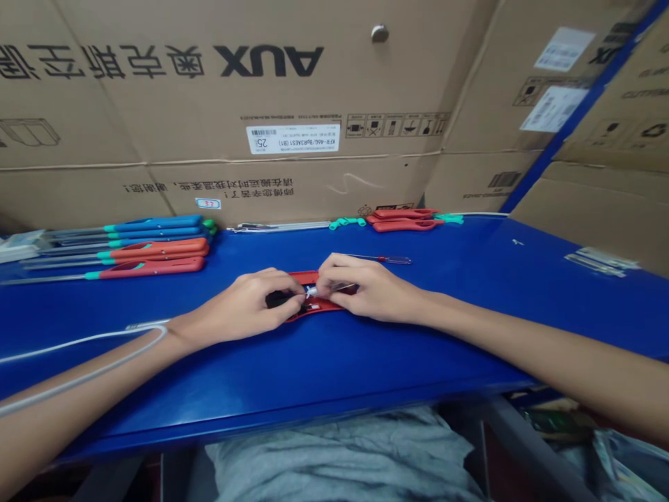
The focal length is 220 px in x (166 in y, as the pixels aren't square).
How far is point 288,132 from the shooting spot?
13.22 inches

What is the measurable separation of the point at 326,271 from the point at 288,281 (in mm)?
47

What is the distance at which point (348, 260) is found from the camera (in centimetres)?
24.8

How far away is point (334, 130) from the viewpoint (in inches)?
13.89

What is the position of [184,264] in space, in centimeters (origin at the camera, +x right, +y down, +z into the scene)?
(-22.4, 2.7, 30.9)

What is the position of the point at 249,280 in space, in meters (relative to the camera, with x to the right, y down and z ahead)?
(-0.084, 0.040, 0.212)

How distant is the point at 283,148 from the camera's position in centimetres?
35.2

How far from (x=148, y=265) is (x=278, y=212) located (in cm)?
25.8

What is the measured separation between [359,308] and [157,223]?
35.6 cm

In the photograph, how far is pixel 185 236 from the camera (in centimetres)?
35.4

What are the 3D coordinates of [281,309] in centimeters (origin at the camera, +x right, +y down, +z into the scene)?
(-5.3, 7.9, 22.0)

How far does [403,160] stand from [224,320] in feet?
1.433

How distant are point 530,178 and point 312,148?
47.2cm

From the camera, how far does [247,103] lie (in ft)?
0.964

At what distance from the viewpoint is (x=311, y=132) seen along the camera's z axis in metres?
0.346

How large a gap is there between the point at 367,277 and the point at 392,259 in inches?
6.42

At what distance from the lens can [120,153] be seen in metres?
0.301

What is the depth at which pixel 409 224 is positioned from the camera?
0.476 m
